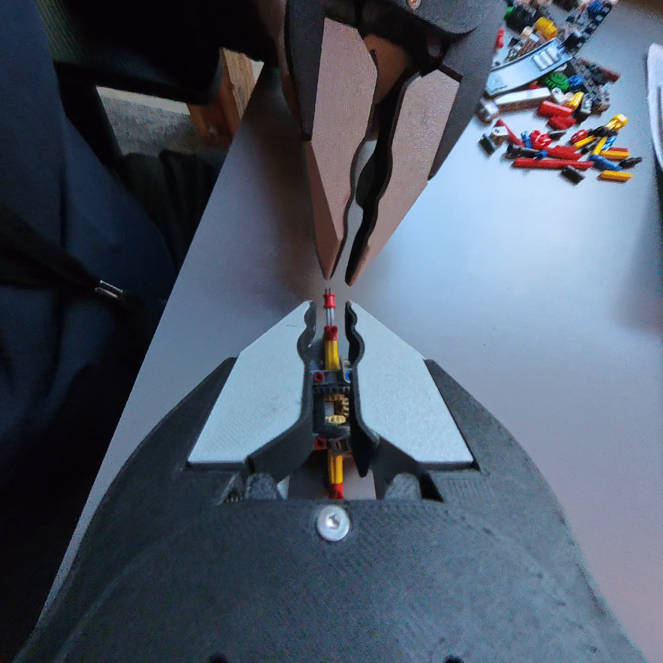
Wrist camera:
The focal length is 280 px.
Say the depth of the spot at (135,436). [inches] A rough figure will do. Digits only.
6
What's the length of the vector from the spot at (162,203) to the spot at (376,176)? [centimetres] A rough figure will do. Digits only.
27
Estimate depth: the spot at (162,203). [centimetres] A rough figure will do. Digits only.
30
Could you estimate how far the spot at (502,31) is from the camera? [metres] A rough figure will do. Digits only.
0.24
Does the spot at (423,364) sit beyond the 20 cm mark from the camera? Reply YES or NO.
NO
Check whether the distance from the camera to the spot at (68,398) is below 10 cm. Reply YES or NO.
NO
